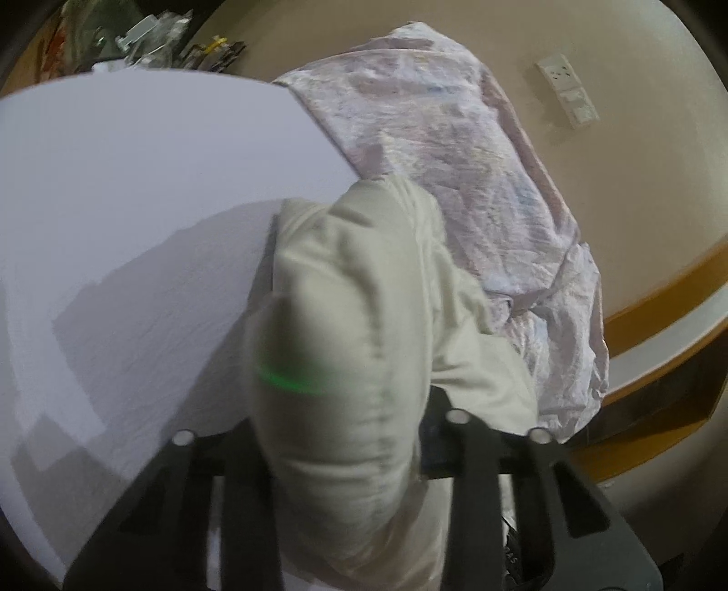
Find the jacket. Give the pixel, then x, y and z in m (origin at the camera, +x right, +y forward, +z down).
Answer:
(346, 364), at (-0.004, 0.065, 0.016)

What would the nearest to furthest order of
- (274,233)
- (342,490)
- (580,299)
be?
(342,490), (274,233), (580,299)

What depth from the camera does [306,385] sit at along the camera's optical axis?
0.064 m

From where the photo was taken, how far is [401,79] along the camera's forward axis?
1.086ft

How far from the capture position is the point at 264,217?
19.2 centimetres

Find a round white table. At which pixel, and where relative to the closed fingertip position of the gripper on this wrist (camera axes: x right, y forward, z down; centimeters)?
[137, 191], offset (-12.6, -2.0, -9.4)

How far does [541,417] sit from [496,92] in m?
0.759

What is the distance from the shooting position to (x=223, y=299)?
0.462 ft

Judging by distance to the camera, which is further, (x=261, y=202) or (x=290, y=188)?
(x=290, y=188)

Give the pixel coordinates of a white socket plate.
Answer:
(567, 89)

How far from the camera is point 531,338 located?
1.663 feet

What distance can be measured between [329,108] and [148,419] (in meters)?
0.410

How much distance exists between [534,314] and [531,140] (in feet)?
1.246

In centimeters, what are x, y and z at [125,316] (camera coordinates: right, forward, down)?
(-10.6, 9.1, 0.9)

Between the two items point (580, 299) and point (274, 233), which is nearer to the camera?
point (274, 233)

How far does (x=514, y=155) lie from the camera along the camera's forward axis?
1.247ft

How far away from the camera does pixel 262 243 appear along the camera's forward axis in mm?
182

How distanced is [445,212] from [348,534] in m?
0.424

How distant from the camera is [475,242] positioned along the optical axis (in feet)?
1.388

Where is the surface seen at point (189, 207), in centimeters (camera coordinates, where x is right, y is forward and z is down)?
(-10.5, 14.0, -5.4)
